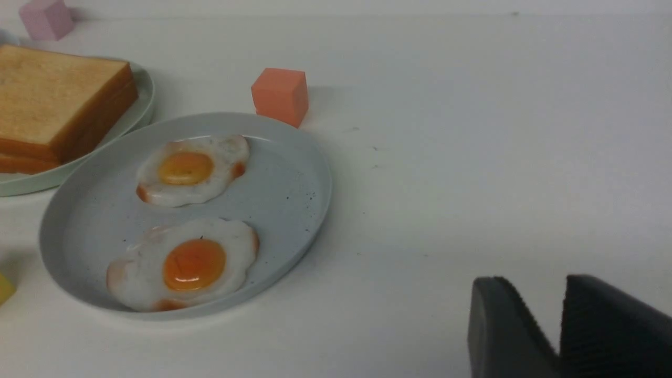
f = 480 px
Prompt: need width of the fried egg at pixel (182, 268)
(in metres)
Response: 0.090

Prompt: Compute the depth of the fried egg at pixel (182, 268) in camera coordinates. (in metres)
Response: 0.280

